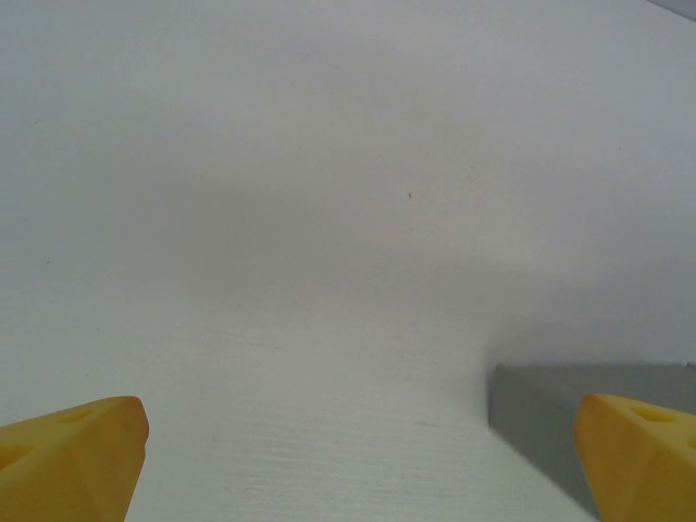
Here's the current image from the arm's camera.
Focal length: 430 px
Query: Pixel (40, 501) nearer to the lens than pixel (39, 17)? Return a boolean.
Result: true
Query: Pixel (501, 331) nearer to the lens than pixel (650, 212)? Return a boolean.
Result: true
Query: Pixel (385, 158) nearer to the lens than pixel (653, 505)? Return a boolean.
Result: false
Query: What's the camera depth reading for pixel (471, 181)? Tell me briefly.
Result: I'd estimate 307 mm.
